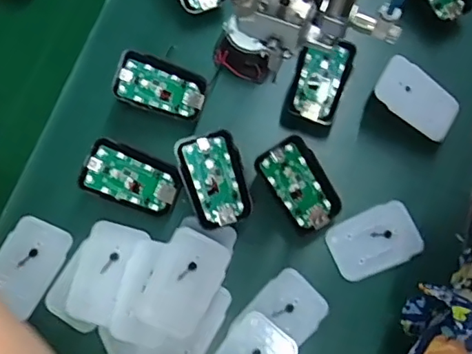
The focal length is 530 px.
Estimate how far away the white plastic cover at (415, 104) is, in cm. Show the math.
Edges: (381, 73), (452, 123)
True size ≈ 7.1 cm
Size in pixels = sqrt((452 - 381)^2 + (123 - 73)^2) = 87 px
Depth = focal length * true size / size in pixels = 530 * 7.1 / 87 = 43.3 cm
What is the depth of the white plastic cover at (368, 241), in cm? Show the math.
Edges: (333, 260), (413, 222)
True size ≈ 7.0 cm
Size in pixels = sqrt((413 - 333)^2 + (260 - 222)^2) = 89 px
Depth = focal length * true size / size in pixels = 530 * 7.0 / 89 = 41.7 cm
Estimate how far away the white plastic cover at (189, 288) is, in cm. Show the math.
Edges: (205, 235), (158, 329)
True size ≈ 7.4 cm
Size in pixels = sqrt((205 - 158)^2 + (329 - 235)^2) = 105 px
Depth = focal length * true size / size in pixels = 530 * 7.4 / 105 = 37.4 cm
